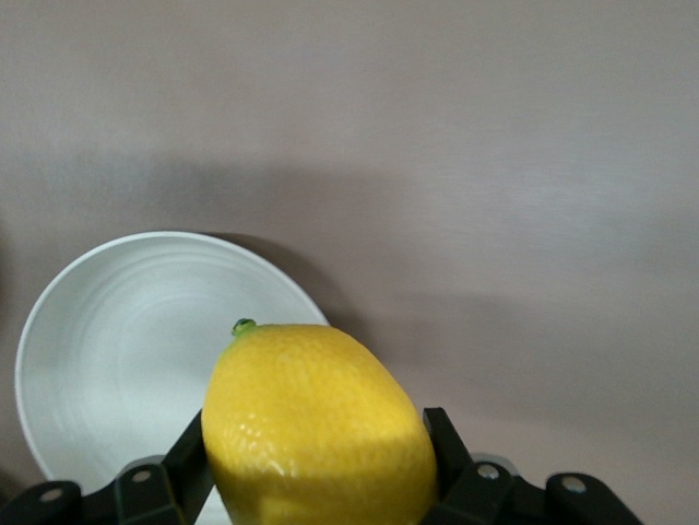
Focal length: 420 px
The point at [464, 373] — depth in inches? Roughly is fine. approx. 9 inches
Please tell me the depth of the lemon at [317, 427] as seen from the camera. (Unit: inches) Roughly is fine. approx. 4 inches
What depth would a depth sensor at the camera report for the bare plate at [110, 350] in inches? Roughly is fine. approx. 9 inches
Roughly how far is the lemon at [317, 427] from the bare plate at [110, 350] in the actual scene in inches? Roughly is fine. approx. 7 inches
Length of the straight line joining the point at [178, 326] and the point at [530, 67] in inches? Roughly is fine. approx. 9 inches
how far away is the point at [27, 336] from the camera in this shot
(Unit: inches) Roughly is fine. approx. 9 inches
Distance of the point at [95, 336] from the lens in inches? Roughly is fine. approx. 9 inches
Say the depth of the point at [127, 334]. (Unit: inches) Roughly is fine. approx. 9 inches
